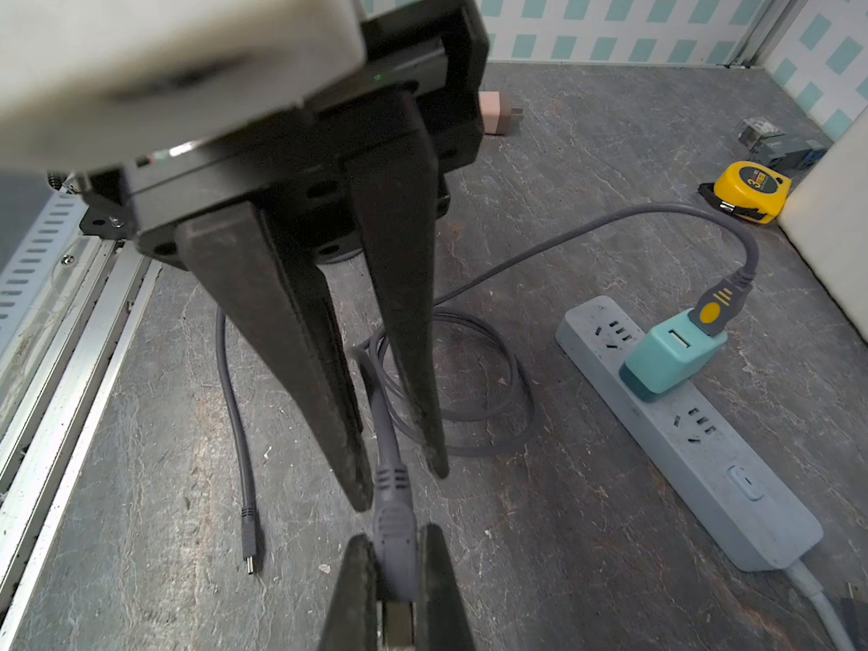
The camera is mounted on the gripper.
Query: If the gripper always grabs whichever remaining object is closest to the camera, would it grab the yellow tape measure earlier than the power strip?
Result: no
Query: If this photo were converted to a disparity image with closer points shown lighter, which would be lighter, the teal charger or the yellow tape measure?
Result: the teal charger
Query: If you pan a magnifier downward starting at the photo's top edge, which of the power strip or the teal charger does it pass over first?
Result: the teal charger
